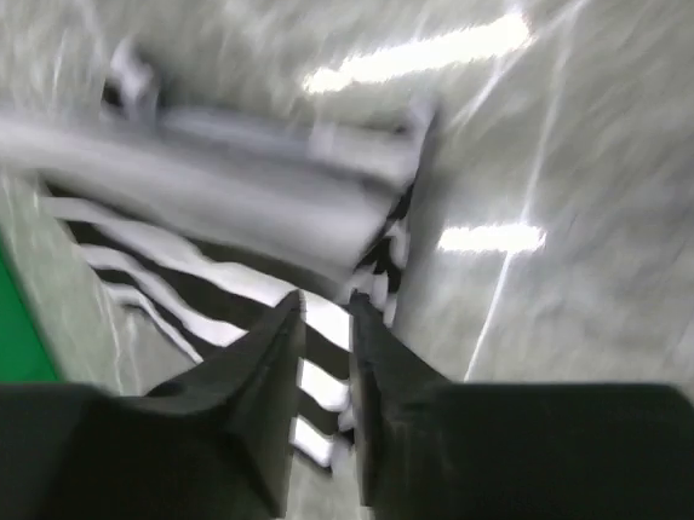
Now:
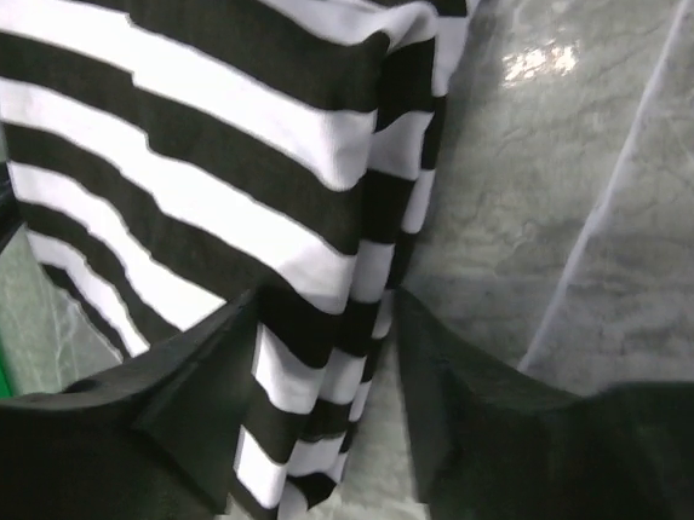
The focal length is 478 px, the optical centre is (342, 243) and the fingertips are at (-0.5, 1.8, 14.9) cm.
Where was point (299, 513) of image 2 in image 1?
[344, 460]
